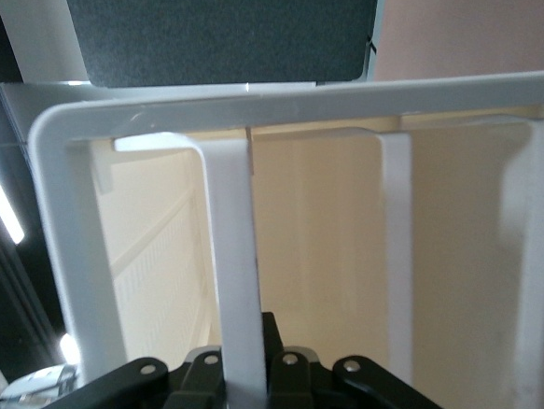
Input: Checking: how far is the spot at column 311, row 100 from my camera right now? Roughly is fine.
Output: I'd estimate 13 centimetres.
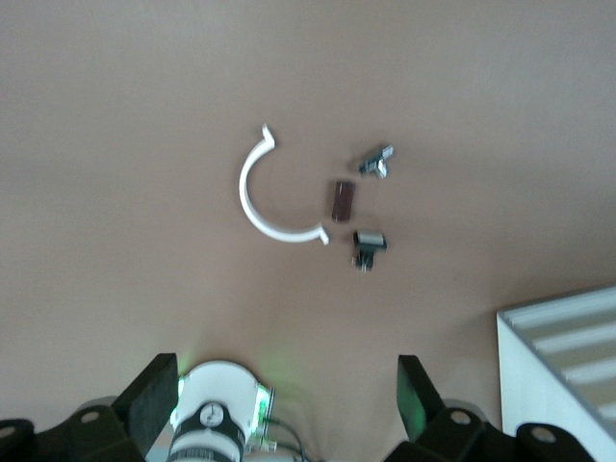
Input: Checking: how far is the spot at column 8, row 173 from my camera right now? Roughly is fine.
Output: I'd estimate 55 centimetres.
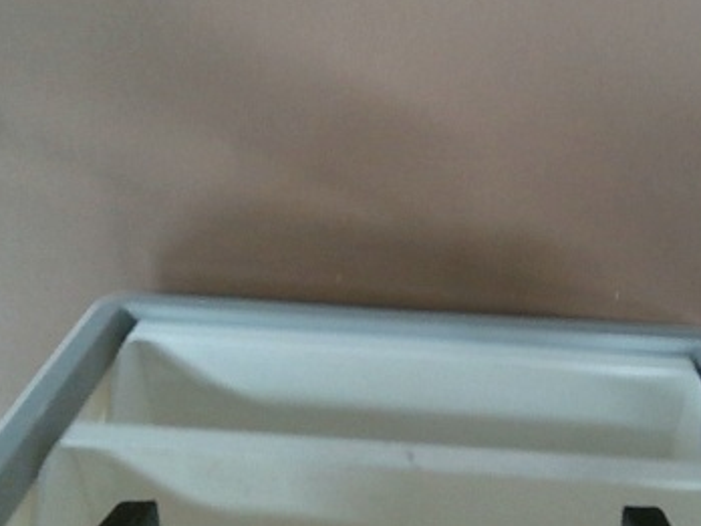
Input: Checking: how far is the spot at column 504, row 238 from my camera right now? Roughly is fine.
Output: I'd estimate 33 centimetres.
